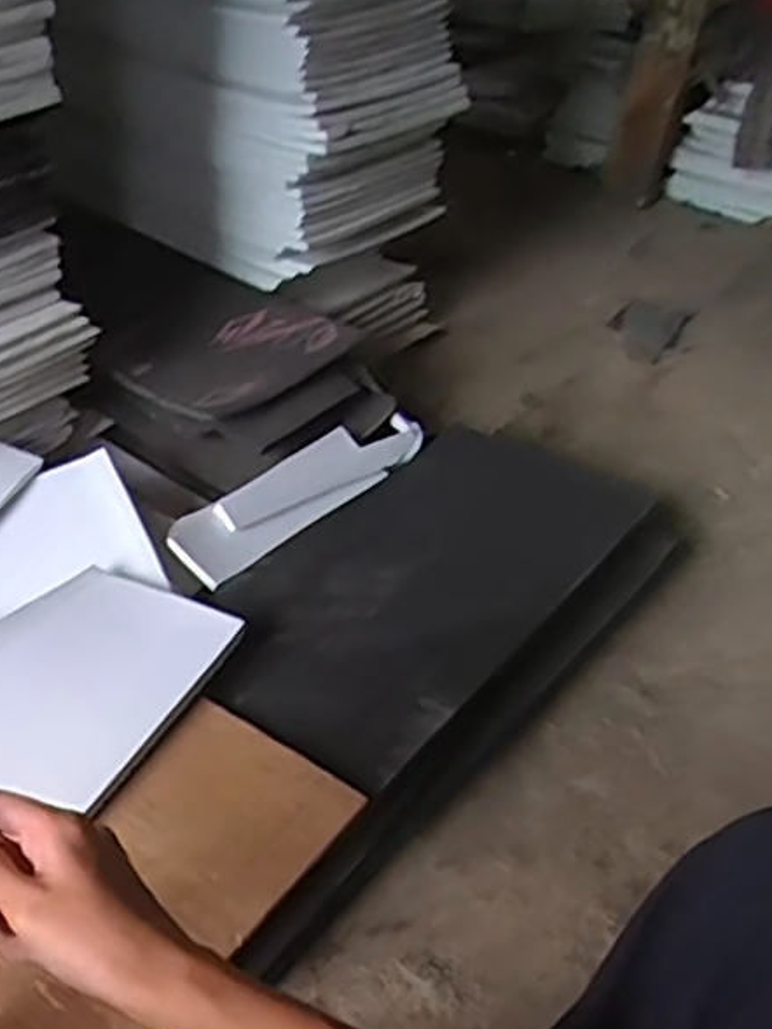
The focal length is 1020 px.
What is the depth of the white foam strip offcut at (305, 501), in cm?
106.7
